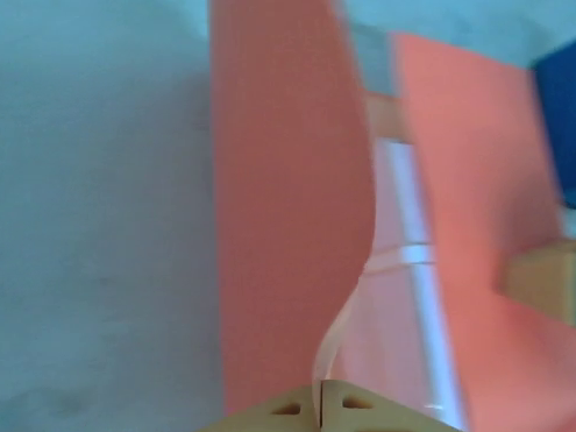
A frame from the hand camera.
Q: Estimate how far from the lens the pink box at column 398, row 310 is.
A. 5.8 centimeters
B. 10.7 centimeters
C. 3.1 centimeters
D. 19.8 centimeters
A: D
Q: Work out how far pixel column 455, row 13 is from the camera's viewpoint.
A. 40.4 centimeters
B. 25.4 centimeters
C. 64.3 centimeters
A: A
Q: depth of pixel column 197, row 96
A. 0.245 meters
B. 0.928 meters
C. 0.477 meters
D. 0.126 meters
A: A
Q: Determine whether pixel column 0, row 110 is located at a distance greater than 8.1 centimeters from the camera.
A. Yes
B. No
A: A
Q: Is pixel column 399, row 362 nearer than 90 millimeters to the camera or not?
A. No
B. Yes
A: A
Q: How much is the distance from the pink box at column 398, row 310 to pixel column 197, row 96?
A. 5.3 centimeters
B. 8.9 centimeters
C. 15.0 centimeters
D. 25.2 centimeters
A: C
